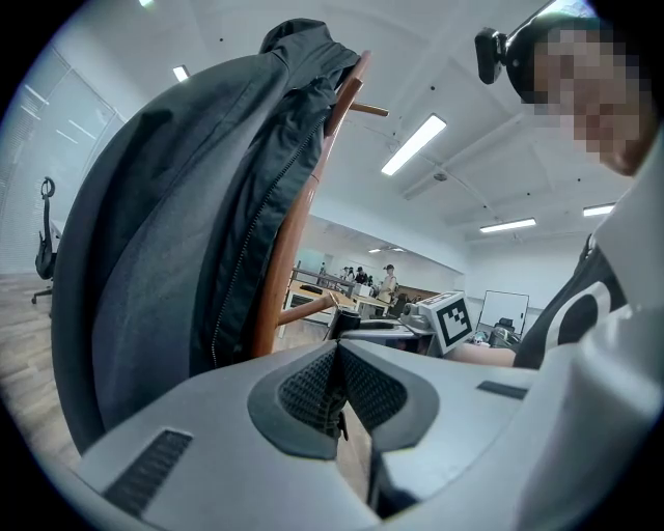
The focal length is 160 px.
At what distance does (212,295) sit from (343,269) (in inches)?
161.91

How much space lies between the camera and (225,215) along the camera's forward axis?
14.7cm

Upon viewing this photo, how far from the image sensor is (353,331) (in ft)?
0.660

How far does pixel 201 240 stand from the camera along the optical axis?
0.065m

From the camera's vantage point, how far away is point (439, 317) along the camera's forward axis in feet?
0.564

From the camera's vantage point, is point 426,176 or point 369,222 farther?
point 369,222

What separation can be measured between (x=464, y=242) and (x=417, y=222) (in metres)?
1.925

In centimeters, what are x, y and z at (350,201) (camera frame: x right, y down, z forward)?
(35.9, -136.6, 327.8)

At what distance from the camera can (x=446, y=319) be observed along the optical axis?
170 millimetres

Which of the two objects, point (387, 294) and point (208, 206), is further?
point (387, 294)

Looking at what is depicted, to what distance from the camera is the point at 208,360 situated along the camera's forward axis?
13.5 cm

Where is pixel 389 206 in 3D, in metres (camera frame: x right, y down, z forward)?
(1.318, -1.352, 3.461)

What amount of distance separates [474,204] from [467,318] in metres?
4.288

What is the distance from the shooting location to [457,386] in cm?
4.0

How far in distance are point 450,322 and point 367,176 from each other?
378.8cm

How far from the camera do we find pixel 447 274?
14.058ft

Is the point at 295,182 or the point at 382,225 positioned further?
the point at 382,225

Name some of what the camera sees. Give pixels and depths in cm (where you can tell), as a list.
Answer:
- pole (293,244): 19.5 cm
- jacket (176,239)
